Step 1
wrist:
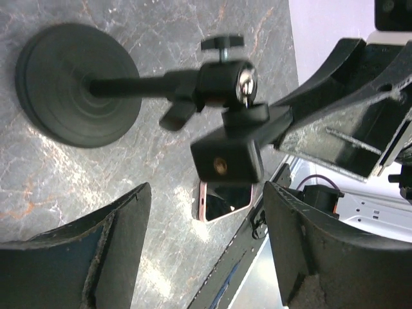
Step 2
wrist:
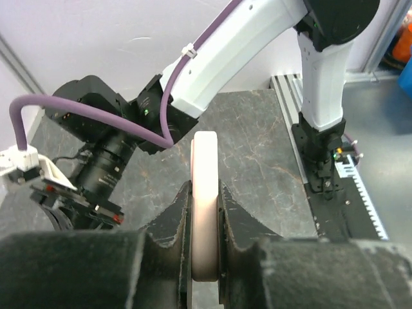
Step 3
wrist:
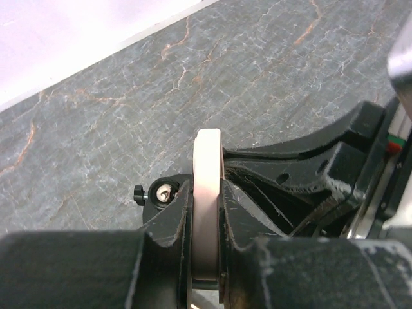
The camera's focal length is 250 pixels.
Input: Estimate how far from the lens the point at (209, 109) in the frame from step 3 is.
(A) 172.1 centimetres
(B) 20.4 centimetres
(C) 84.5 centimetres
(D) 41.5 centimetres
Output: D
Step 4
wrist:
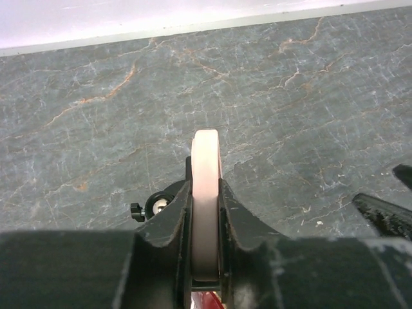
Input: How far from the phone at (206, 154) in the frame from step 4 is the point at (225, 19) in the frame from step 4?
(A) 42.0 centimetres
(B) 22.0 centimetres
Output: A
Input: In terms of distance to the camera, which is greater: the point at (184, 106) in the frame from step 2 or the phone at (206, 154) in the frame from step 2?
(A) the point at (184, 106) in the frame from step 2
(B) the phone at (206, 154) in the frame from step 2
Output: A
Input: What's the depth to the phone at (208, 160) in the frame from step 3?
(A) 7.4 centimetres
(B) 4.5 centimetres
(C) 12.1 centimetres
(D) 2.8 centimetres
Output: C
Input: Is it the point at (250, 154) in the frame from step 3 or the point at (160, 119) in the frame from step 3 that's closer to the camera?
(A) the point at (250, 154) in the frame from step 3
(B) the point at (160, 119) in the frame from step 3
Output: A
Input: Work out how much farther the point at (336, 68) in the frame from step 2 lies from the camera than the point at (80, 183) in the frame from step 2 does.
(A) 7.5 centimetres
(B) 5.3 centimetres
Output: B
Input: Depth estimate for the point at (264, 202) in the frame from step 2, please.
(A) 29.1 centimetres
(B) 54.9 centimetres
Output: B
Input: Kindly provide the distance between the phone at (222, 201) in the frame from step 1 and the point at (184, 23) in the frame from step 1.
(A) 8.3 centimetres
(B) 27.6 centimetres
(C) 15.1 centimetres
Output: B
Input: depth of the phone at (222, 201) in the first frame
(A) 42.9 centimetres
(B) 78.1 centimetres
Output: A
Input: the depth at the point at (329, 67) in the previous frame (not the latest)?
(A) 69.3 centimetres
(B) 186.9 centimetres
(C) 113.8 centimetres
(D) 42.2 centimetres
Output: D
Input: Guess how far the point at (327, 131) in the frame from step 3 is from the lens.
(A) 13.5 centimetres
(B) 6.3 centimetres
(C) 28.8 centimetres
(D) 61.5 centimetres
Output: A
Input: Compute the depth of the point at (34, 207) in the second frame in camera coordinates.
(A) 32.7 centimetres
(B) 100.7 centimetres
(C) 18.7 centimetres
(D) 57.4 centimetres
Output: D
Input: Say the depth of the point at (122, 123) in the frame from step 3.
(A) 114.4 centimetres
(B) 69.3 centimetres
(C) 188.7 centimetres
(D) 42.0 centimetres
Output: D
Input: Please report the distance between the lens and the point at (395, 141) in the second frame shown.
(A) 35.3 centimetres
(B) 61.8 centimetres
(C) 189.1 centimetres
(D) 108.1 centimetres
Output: B
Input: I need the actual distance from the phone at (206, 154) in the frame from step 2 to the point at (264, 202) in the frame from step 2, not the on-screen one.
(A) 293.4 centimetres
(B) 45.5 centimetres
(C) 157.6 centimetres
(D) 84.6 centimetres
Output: B
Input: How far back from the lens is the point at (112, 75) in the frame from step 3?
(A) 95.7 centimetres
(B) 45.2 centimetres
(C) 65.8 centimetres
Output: B
